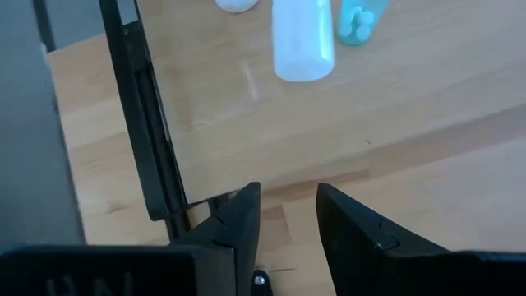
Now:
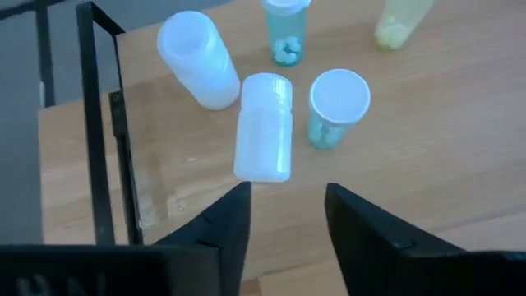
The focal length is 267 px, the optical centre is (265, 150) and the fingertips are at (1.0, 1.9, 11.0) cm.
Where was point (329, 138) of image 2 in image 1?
[360, 34]
